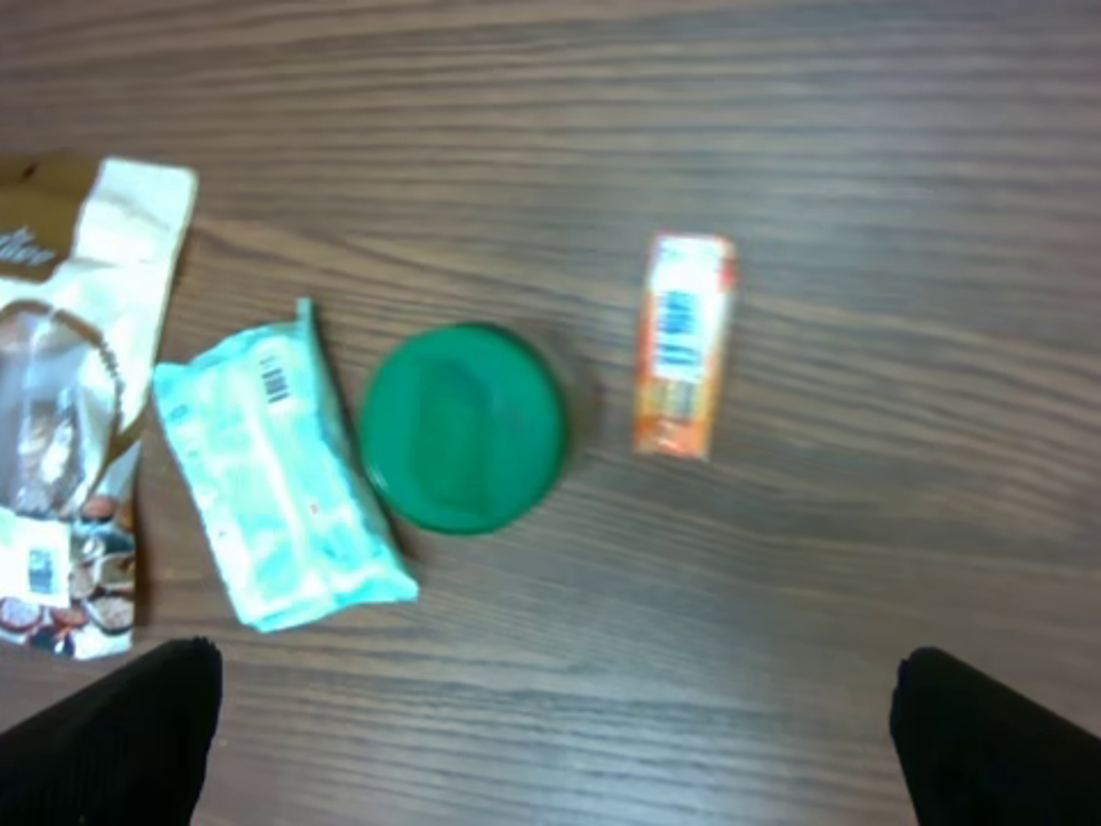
Input: Let's figure out how wide the green lid at (466, 425) is.
(1) 1.6 cm
(2) 0.8 cm
(3) 3.3 cm
(4) 6.4 cm
Output: (4) 6.4 cm
Input: Calculate the distance from the green packet at (308, 563) to the green lid at (466, 425).
(1) 6.5 cm
(2) 12.8 cm
Output: (2) 12.8 cm
Input: Find the distance between the green packet at (308, 563) and the camera.
(1) 108.6 cm
(2) 57.9 cm
(3) 203.6 cm
(4) 30.9 cm
Output: (4) 30.9 cm
